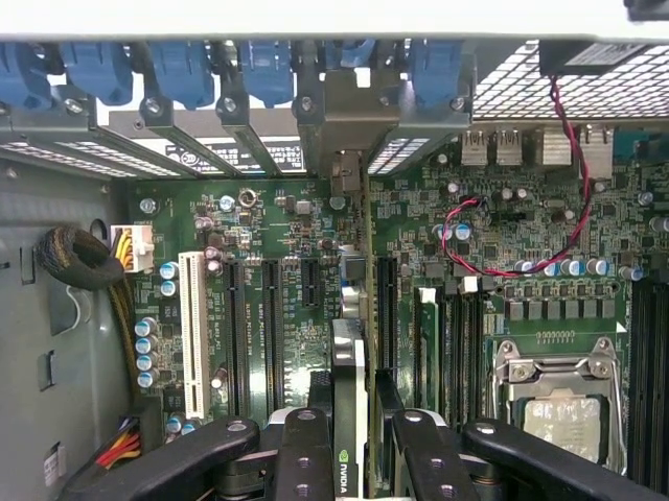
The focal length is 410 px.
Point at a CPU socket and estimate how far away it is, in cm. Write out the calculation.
Pixel: (562, 399)
Opposite edges: (493, 408), (621, 405)
Apparent size = √((621 - 493)² + (408 - 405)²) = 128 px
Actual size ≈ 7.3 cm
Depth = focal length × actual size / apparent size = 410 × 7.3 / 128 = 23.4 cm
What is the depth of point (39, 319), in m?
0.16
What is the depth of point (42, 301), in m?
0.16
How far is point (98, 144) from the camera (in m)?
0.13
